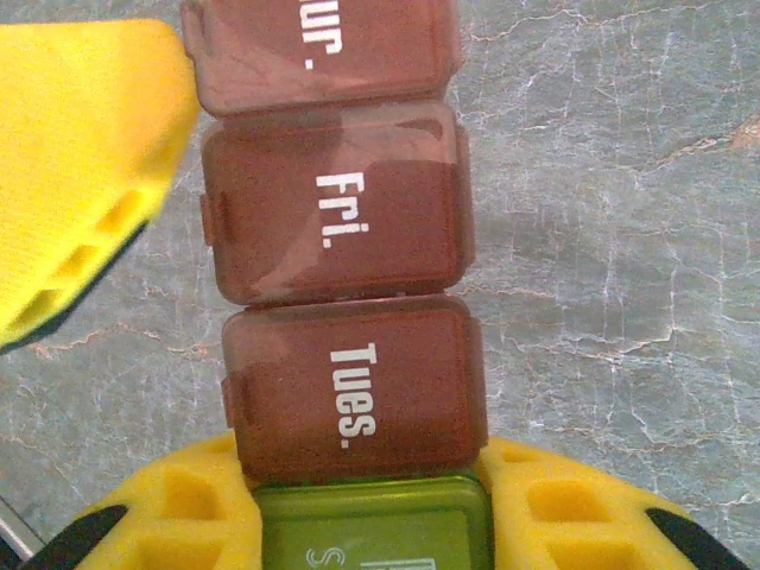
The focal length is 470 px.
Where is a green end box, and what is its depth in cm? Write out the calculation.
Pixel: (418, 523)
Edge pixels: (264, 522), (492, 522)
Size in the image = 492 - 264 = 228 px
Real size ≈ 3.0 cm
Depth = focal length × real size / size in the image = 470 × 3.0 / 228 = 6.2 cm
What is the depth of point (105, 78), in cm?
7.8
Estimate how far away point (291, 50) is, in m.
0.067
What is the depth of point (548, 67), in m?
0.186
